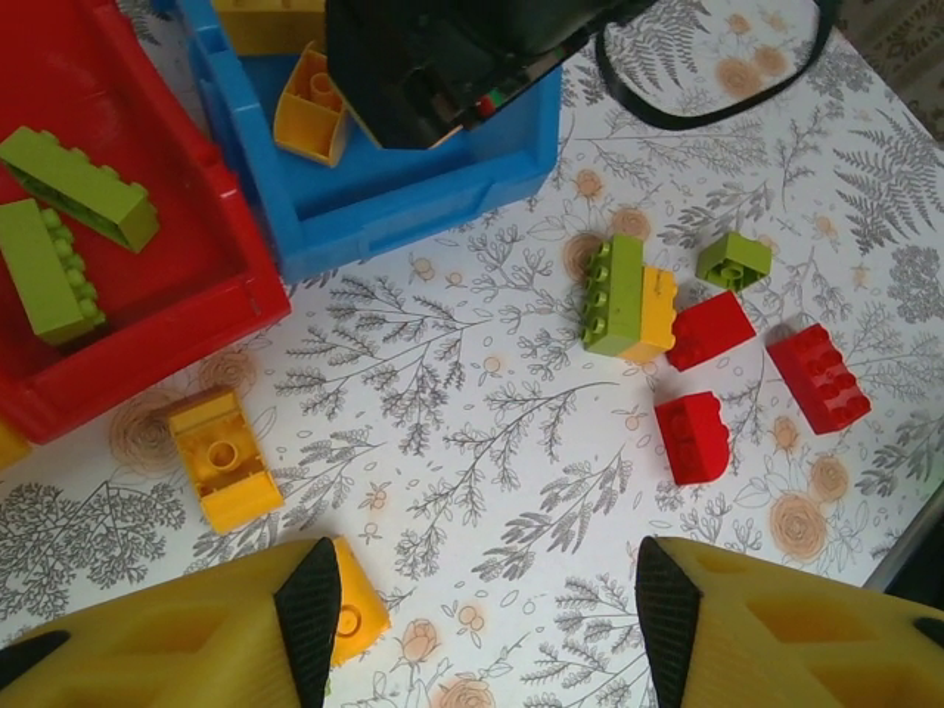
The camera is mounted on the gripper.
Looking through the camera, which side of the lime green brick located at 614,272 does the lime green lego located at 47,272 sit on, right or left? left
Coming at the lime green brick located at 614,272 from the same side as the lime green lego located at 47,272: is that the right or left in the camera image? left
